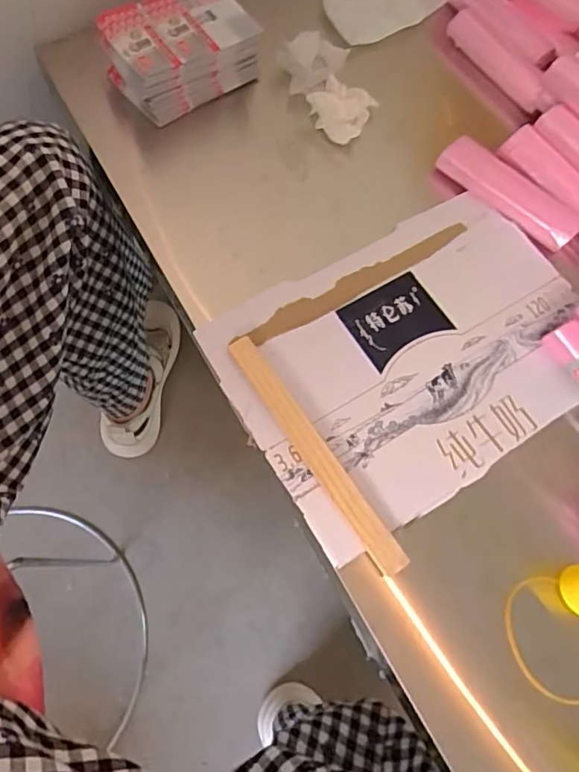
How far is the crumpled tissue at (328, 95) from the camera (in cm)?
47.4
